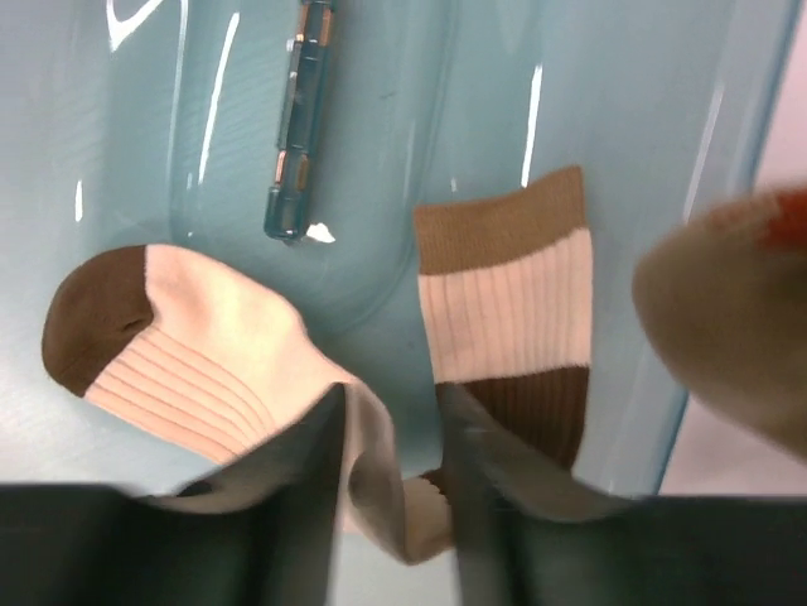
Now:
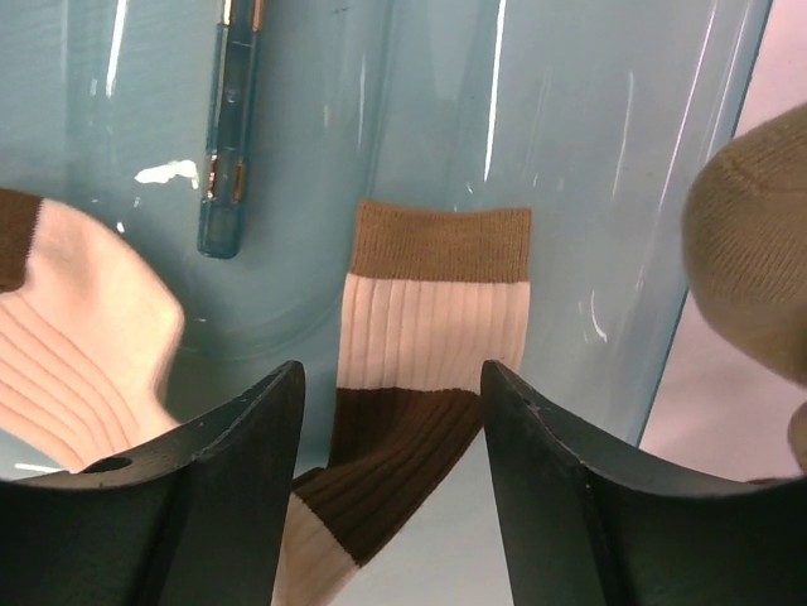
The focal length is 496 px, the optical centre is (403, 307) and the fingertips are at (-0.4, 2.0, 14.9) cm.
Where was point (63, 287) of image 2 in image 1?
[180, 309]
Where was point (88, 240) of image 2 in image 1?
[185, 265]
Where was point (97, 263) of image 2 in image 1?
[197, 281]
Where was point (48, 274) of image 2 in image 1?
[166, 301]
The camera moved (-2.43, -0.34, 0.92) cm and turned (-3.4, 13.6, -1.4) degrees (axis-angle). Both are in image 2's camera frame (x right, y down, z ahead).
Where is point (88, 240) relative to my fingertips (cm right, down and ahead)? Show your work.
Match in image 1: (185, 265)
Lens distortion: small
Without the rotation = (185, 265) rotated by (3.4, -13.6, 1.4) degrees = (24, 219)
Shift in x = 24 - 88 = -64 px
Pixels from centre = 24 - 403 = -379 px
Depth = (focal length * move right - pixels from centre * move ahead) / shift = (496 * (-2.43) - (-379) * 0.92) / (-64) = (-1205.28 - (-348.68)) / (-64) = -856.6 / (-64) = 13.4 cm
Right of the camera = (x - centre x) * depth / focal length = (88 - 403) * 13.4 / 496 = -8.5 cm
Down from the camera = (y - centre y) * depth / focal length = (240 - 307) * 13.4 / 496 = -1.8 cm
Offset = (right, down, depth) - fingertips = (-8.5, -1.8, 13.4) - (-0.4, 2.0, 14.9) = (-8.1, -3.8, -1.5) cm
Would the fingertips close on that exact spot? no
